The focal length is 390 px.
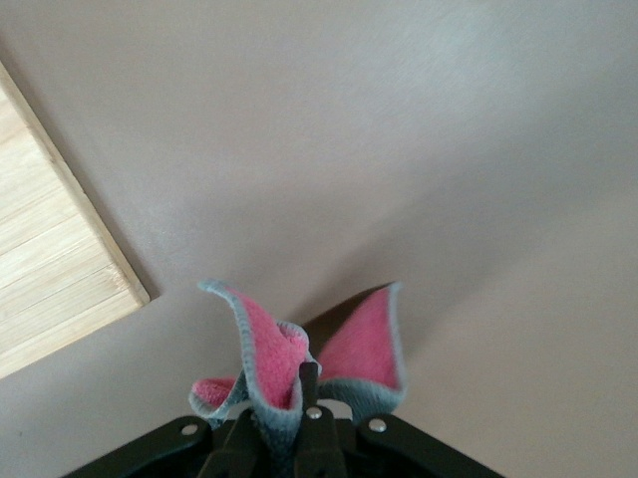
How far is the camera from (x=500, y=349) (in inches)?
12.38

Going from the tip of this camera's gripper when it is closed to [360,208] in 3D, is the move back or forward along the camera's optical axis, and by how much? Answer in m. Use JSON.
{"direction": "forward", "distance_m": 0.130}

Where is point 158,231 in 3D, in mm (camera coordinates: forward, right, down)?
(304, -129, -7)

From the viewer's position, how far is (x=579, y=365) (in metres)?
0.315

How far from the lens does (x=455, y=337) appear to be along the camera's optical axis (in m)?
0.314

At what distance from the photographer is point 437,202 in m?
0.291

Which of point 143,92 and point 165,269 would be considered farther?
point 165,269

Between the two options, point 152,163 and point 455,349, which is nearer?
point 152,163

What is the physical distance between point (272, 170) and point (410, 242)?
0.119 meters

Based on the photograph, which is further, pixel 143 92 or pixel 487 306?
pixel 487 306

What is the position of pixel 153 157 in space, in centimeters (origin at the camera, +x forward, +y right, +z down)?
(29.2, -12.8, -6.3)

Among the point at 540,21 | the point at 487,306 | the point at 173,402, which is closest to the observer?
the point at 540,21

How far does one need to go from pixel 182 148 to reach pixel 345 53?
13.8 centimetres

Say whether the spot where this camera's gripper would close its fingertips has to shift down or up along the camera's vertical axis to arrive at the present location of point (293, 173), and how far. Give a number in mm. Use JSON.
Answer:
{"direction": "up", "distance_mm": 110}

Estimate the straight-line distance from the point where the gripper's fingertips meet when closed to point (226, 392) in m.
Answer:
0.064

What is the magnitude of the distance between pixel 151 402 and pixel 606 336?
1.272 feet

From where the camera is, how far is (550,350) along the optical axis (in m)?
0.313

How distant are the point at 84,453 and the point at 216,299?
20.3cm

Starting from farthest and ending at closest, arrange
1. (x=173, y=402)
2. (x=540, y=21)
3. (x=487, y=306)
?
(x=173, y=402) → (x=487, y=306) → (x=540, y=21)

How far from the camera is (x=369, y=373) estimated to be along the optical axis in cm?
20.3

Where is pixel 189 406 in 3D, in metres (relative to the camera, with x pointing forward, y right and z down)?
(0.336, -0.115, 0.146)

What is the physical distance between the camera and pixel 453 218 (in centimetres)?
29.3

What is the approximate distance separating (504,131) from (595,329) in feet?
0.580

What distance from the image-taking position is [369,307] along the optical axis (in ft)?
0.877

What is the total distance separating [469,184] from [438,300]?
93 millimetres

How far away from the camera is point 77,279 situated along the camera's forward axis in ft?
0.981

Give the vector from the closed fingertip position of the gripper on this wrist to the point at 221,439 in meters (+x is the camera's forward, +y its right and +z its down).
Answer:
(-0.054, -0.018, -0.002)
